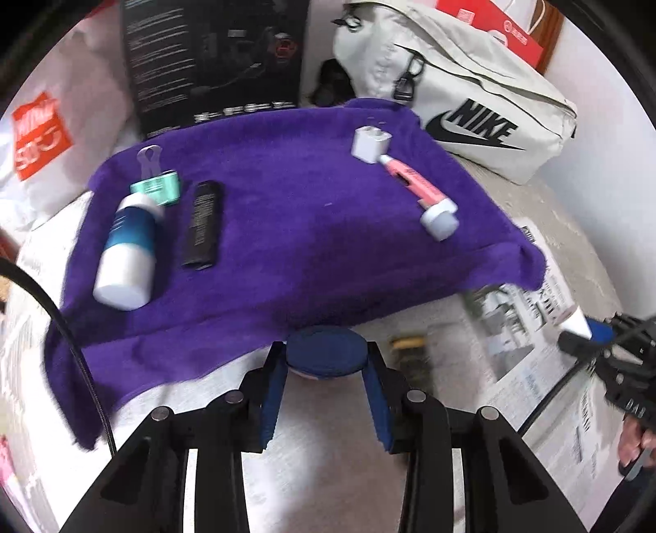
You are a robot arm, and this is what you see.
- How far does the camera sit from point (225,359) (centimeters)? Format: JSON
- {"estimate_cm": 12.2}
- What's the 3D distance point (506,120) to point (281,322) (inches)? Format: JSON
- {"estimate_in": 13.1}
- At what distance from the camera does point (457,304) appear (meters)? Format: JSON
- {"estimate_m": 0.163}
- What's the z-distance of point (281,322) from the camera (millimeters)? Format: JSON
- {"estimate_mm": 112}
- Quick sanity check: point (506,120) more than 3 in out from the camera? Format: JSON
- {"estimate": true}
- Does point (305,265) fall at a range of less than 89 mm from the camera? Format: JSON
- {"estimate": false}
